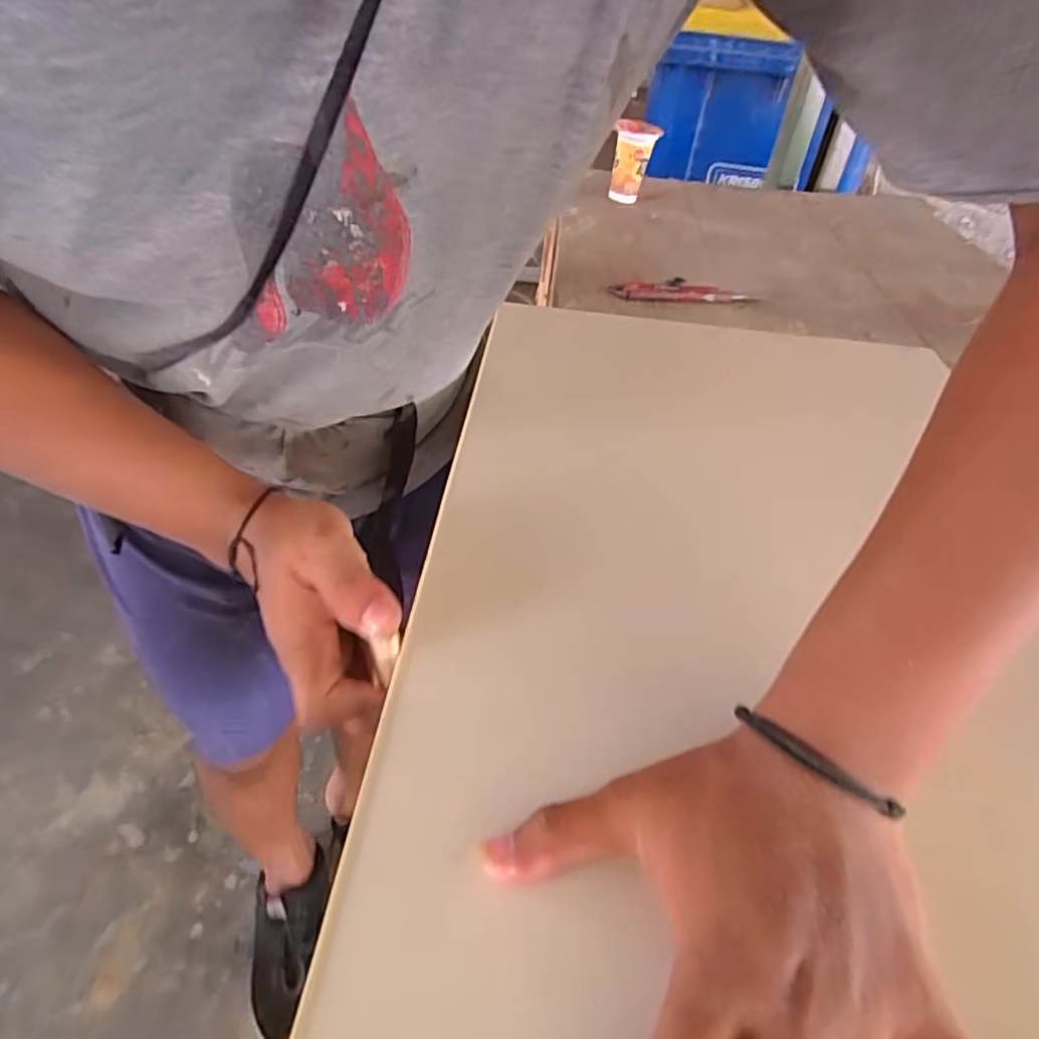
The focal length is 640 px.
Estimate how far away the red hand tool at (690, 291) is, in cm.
70.1
